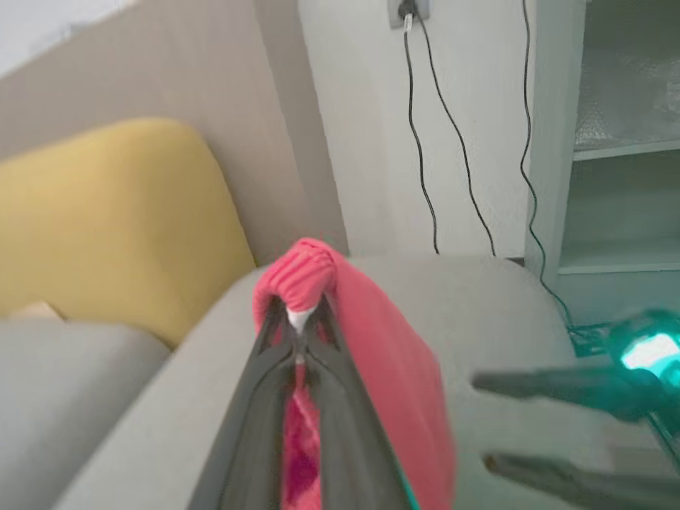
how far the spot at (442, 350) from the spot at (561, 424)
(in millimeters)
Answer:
133
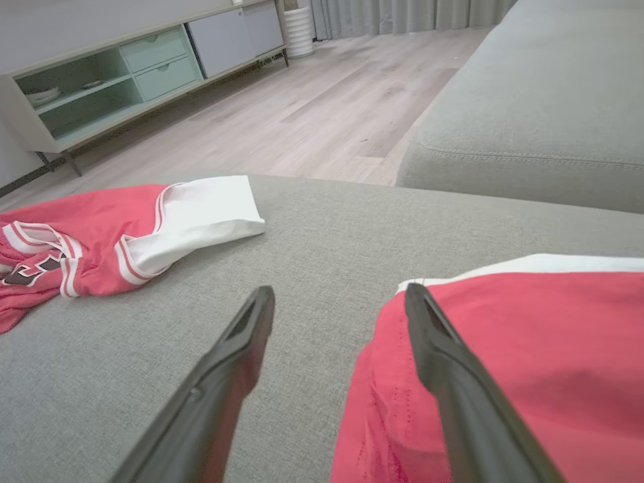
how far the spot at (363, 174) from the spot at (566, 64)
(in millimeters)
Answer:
690
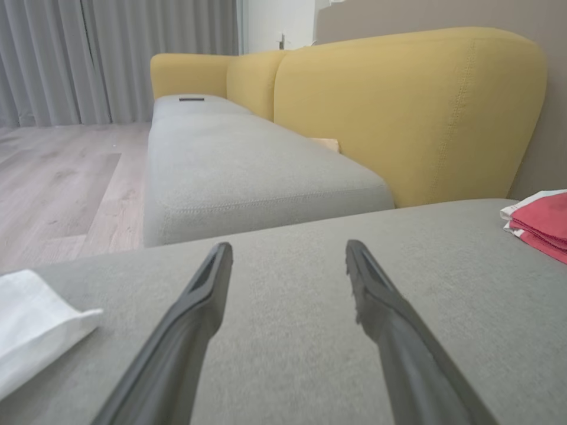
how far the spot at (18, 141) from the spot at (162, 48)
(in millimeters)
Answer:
1682
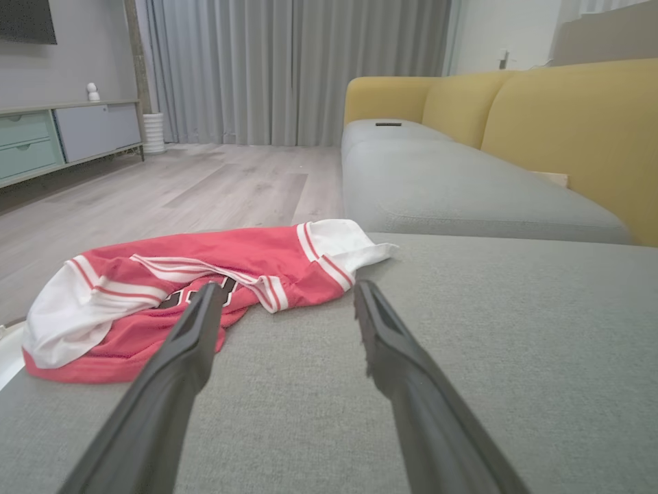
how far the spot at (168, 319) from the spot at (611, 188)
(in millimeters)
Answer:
1070
